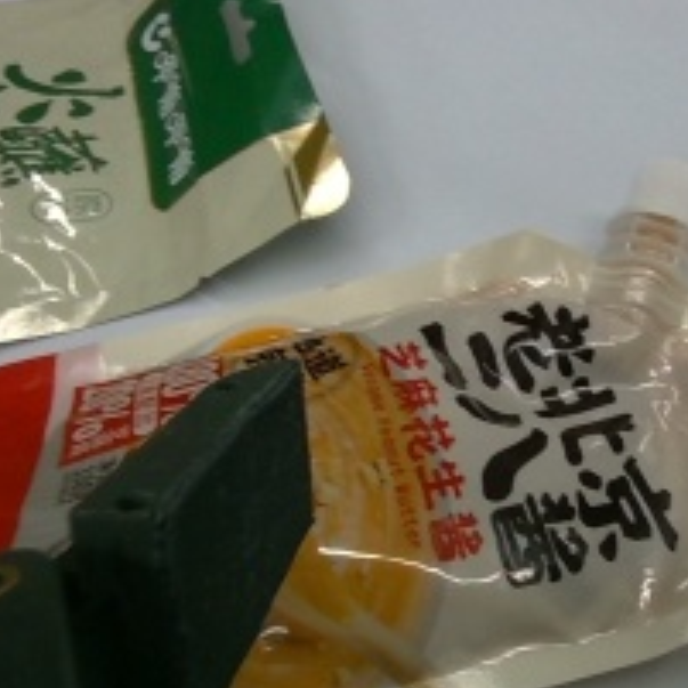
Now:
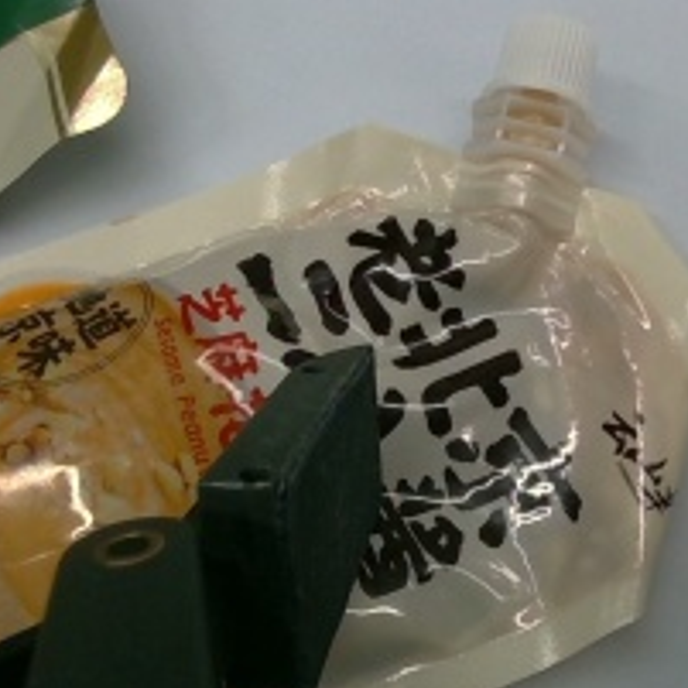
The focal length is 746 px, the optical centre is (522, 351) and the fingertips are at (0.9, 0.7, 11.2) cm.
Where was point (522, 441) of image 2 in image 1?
[633, 483]
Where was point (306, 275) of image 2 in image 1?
[469, 341]
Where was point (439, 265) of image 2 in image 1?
[575, 342]
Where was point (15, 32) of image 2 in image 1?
[261, 134]
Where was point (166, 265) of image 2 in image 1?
[359, 323]
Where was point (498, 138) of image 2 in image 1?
[626, 249]
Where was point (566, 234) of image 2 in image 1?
[675, 328]
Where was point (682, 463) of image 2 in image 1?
out of view
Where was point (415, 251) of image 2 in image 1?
[556, 330]
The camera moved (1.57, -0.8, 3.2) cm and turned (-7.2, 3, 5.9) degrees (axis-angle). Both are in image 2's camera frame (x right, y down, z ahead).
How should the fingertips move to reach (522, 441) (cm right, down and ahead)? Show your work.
Same point in image 1: (633, 483)
Lens distortion: small
Without the rotation = (633, 483) rotated by (7.2, -3, -5.9) degrees = (600, 378)
Parallax in x = 600 - 522 = 78 px
Pixels from centre = 600 - 522 = 78 px
Depth = (focal length × move right - pixels from centre × move ahead) / parallax = (746 × 1.57 - 78 × 3.2) / 78 = (1171.22 - 249.6) / 78 = 921.62 / 78 = 11.8 cm
Right of the camera = (x - centre x) × depth / focal length = (522 - 522) × 11.8 / 746 = 0.0 cm
Down from the camera = (y - centre y) × depth / focal length = (441 - 351) × 11.8 / 746 = 1.4 cm
From the fingertips = (right, down, depth) - fingertips = (0.0, 1.4, 11.8) - (0.9, 0.7, 11.2) = (-0.9, 0.7, 0.6) cm
Is that point where the fingertips would close? yes
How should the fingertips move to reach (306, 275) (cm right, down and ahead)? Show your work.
Same point in image 1: (469, 341)
Lens distortion: small
Without the rotation = (469, 341) rotated by (7.2, -3, -5.9) degrees = (423, 254)
Parallax in x = 423 - 306 = 117 px
Pixels from centre = 423 - 522 = -99 px
Depth = (focal length × move right - pixels from centre × move ahead) / parallax = (746 × 1.57 - (-99) × 3.2) / 117 = (1171.22 - (-316.8)) / 117 = 1488.02 / 117 = 12.7 cm
Right of the camera = (x - centre x) × depth / focal length = (306 - 522) × 12.7 / 746 = -3.7 cm
Down from the camera = (y - centre y) × depth / focal length = (275 - 351) × 12.7 / 746 = -1.3 cm
From the fingertips = (right, down, depth) - fingertips = (-3.7, -1.3, 12.7) - (0.9, 0.7, 11.2) = (-4.6, -2.0, 1.5) cm
Is that point where the fingertips would close? no
